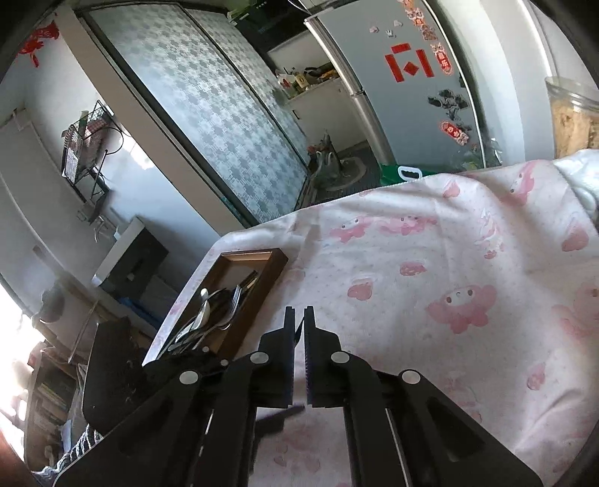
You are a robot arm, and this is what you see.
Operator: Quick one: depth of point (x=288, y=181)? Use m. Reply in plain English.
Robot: The photo places point (x=288, y=181) at a depth of 1.523 meters.
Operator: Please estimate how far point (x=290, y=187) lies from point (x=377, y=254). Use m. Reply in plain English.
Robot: As the crow flies, point (x=290, y=187) to point (x=377, y=254) is 1.337 meters.
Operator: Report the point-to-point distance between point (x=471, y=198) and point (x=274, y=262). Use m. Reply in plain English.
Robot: The segment joining point (x=471, y=198) and point (x=274, y=262) has a length of 0.296 meters.
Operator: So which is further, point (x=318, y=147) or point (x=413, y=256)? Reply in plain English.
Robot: Of point (x=318, y=147) and point (x=413, y=256), the one sitting further away is point (x=318, y=147).
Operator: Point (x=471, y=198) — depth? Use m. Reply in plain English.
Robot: The estimated depth of point (x=471, y=198) from the camera is 0.222 meters.
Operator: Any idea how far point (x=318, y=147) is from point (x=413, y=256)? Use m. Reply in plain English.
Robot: Point (x=318, y=147) and point (x=413, y=256) are 1.753 meters apart.
